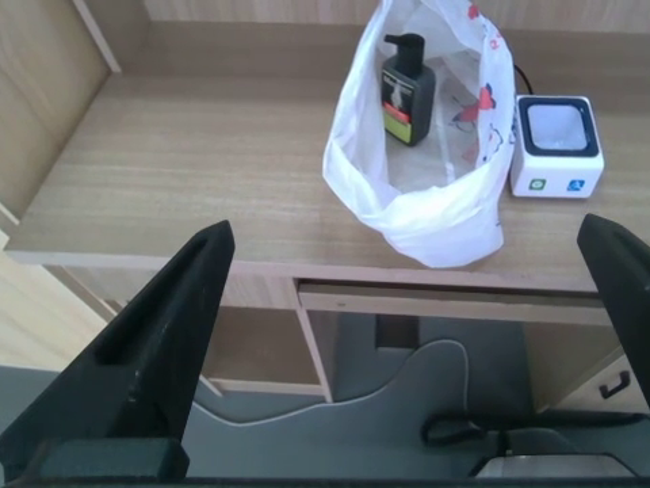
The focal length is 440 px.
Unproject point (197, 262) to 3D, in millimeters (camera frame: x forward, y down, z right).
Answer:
(110, 5, -30)

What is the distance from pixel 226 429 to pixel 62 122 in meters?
0.762

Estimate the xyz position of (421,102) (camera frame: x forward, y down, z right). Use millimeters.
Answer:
(537, -169, 116)

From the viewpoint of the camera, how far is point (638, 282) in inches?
3.78

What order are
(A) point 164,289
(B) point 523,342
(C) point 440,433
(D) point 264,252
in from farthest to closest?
(B) point 523,342 → (C) point 440,433 → (D) point 264,252 → (A) point 164,289

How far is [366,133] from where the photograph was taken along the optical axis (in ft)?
1.687

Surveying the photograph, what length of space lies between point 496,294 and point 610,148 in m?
0.251

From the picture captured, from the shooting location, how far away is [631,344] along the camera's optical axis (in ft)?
0.323

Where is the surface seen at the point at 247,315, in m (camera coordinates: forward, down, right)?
(1.126, 0.176, -0.191)

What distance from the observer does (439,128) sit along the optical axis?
603 mm

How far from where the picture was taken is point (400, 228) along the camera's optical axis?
42.1 centimetres

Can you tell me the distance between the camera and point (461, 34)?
559 mm

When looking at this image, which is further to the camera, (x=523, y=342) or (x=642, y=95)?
(x=523, y=342)

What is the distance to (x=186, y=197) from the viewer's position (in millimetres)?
564

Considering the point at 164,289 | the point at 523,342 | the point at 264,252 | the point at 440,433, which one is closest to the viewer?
the point at 164,289

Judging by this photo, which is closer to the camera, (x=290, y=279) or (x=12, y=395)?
(x=290, y=279)

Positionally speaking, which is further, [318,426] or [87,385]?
[318,426]

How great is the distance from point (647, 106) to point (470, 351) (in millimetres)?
721

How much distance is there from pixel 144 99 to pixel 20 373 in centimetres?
93.8

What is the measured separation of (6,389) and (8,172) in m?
0.890

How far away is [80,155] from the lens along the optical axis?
2.025 ft

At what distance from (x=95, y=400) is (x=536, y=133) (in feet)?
1.775

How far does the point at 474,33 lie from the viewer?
0.544 m
